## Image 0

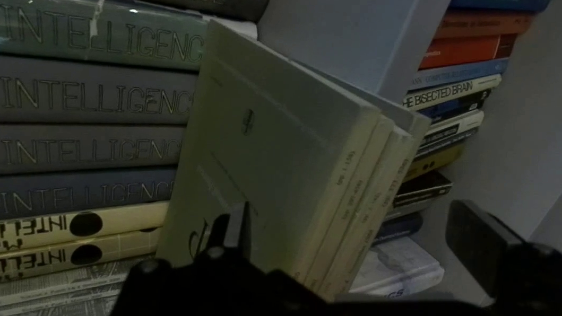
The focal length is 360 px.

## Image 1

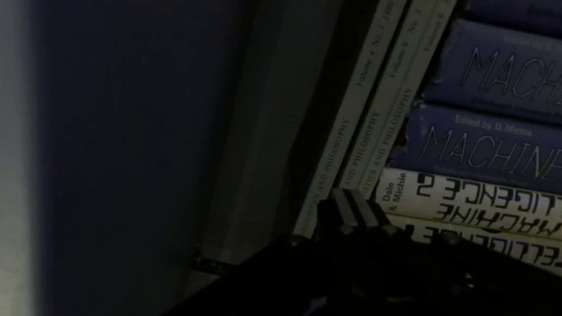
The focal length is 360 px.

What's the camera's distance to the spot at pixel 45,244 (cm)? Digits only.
5.7

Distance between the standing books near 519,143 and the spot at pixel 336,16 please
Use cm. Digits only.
18.7

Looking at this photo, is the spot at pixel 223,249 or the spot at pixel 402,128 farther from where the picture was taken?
spot at pixel 223,249

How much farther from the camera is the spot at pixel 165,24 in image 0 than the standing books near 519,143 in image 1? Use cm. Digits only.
5.1

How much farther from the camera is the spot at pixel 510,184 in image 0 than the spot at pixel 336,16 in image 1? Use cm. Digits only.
17.2

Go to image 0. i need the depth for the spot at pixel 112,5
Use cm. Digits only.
22.4

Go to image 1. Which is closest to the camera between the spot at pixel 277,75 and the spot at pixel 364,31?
spot at pixel 364,31

